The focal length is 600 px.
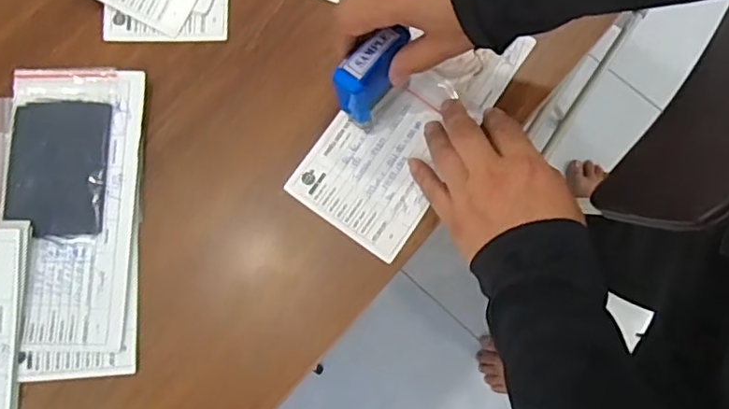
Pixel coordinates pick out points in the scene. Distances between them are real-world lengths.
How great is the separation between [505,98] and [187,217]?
0.257m

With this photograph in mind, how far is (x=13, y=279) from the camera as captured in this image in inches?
17.55

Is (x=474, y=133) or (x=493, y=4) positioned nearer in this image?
(x=493, y=4)

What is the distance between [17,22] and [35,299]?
222 millimetres

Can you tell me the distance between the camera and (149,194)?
0.456 m

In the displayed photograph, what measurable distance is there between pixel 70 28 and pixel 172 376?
285 mm

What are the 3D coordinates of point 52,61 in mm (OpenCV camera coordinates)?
(-246, -114, 479)

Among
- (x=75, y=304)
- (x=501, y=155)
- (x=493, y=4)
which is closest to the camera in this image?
(x=493, y=4)

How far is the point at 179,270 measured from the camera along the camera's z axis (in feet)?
1.474

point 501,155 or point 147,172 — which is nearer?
point 501,155

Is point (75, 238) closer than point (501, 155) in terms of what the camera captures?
No

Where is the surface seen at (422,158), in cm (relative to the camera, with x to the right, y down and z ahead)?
(4.4, -3.5, 45.0)

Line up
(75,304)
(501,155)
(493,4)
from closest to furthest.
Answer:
(493,4) < (501,155) < (75,304)

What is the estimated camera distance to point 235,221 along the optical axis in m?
0.451

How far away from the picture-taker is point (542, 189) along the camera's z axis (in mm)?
379

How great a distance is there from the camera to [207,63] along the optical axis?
0.477 metres

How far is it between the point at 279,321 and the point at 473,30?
244 mm

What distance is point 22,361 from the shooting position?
442 mm

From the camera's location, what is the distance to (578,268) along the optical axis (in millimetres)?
362

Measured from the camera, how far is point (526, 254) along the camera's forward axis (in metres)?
0.366

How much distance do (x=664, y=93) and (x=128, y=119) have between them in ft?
3.425

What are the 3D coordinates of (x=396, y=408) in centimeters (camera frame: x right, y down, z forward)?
(6.1, 38.0, 113.5)

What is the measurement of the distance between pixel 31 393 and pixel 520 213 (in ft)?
1.195
